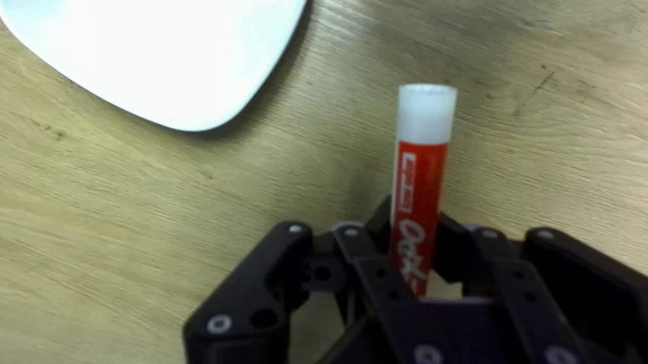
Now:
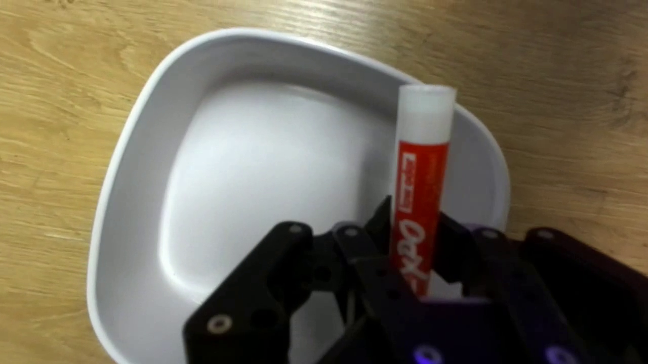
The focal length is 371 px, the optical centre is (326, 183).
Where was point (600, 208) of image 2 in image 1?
[444, 38]
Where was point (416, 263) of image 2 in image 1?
on the gripper
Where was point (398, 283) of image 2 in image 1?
on the gripper
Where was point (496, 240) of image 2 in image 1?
on the gripper
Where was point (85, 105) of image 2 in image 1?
out of view
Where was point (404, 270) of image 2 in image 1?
on the gripper
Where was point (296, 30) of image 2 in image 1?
out of view
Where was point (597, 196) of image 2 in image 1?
[442, 26]
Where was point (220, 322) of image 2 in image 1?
on the gripper
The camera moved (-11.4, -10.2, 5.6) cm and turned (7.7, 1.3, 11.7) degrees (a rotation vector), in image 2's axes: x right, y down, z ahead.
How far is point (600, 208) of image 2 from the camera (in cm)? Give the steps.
Match in image 1: (444, 38)
Lens distortion: small
Without the rotation = (444, 38) rotated by (-7.7, -1.3, -11.7) degrees = (405, 75)
Parallax in x = 405 - 600 = -195 px
Pixels from centre = 405 - 326 = 79 px
Depth = (focal length * move right - pixels from centre * move ahead) / parallax = (371 * (-11.4) - 79 * 5.6) / (-195) = (-4229.4 - 442.4) / (-195) = -4671.8 / (-195) = 24.0 cm
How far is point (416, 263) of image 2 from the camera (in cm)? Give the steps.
Match in image 1: it moves with the camera, so can't triangulate
Depth ≈ 10.2 cm
